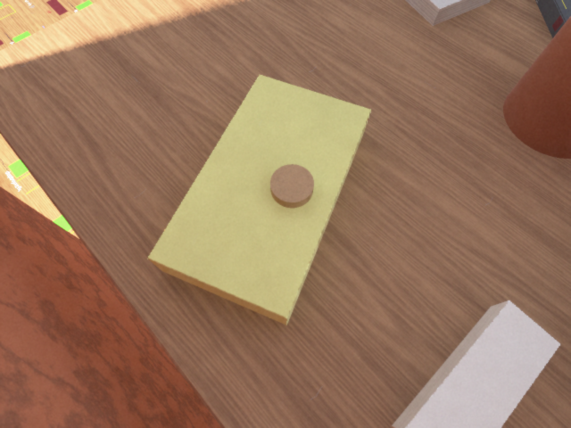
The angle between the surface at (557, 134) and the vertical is 0 deg.
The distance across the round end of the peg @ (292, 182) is 0.030 metres.
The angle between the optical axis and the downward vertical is 25 deg.
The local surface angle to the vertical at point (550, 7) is 1 deg.
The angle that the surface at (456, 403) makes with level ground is 0 deg.
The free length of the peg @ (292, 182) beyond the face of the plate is 0.009 metres.
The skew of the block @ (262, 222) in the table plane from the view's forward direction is 22 deg.
